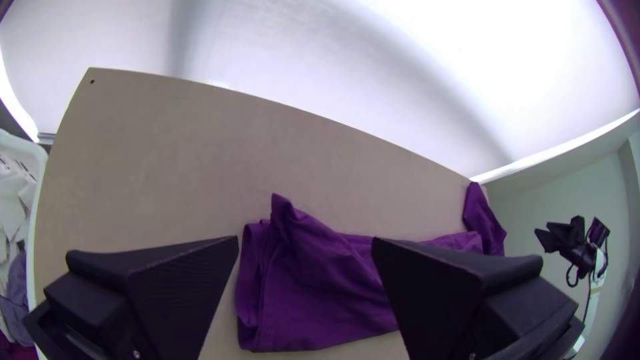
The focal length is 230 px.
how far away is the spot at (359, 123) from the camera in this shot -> 52.9 cm.
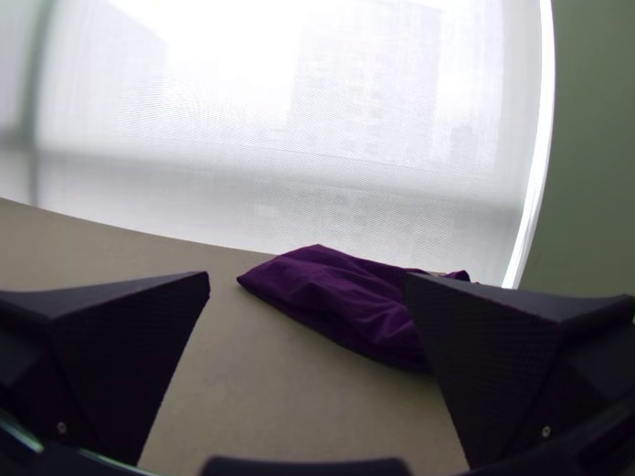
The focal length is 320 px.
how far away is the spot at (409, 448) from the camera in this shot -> 20.1 cm.
